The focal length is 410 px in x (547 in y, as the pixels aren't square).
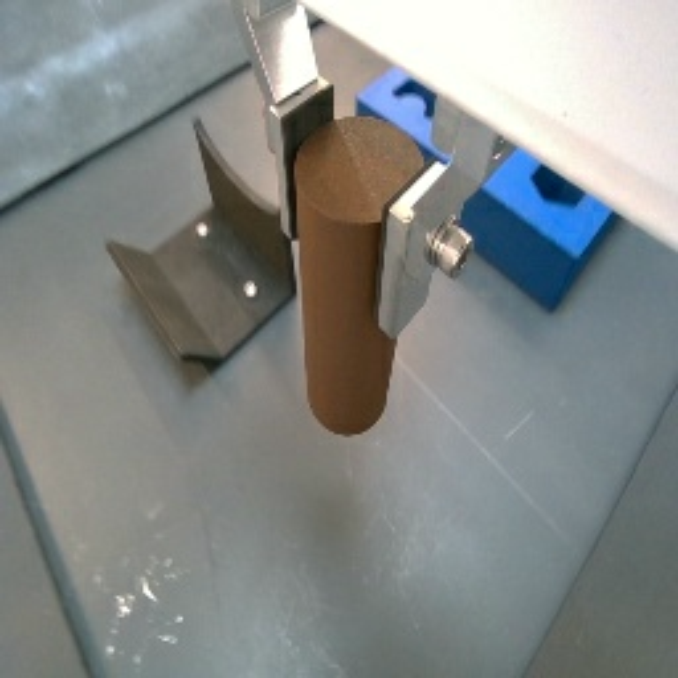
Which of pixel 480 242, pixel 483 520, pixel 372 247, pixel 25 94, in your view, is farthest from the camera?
pixel 25 94

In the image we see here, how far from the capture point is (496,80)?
0.07m

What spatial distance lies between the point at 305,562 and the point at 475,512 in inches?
4.45

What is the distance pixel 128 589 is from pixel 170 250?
216mm

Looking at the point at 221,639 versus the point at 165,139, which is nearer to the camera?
the point at 221,639

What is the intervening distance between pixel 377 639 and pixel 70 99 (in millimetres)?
490

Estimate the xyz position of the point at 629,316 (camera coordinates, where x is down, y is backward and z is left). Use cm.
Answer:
(-1.4, -33.5, -24.4)

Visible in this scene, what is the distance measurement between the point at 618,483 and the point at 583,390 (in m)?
0.05

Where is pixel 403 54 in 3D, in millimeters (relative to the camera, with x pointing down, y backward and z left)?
(-44, -84, -15)

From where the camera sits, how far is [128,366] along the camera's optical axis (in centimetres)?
32.9

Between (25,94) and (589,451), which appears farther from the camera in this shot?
(25,94)

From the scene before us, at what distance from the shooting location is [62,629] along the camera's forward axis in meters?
0.24

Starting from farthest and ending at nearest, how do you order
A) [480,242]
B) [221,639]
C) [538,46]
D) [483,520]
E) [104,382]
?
[480,242]
[104,382]
[483,520]
[221,639]
[538,46]

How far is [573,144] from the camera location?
66 mm

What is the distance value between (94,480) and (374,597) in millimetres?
202

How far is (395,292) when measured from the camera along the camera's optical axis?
0.395 ft

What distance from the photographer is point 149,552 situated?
26.6cm

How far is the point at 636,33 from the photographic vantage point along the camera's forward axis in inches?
2.31

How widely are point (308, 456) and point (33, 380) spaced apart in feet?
0.75

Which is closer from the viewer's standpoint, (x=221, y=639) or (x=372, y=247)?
(x=372, y=247)

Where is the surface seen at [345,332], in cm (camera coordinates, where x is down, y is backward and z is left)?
(-0.2, -14.5, -0.5)

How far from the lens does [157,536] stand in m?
0.27

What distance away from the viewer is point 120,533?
272mm
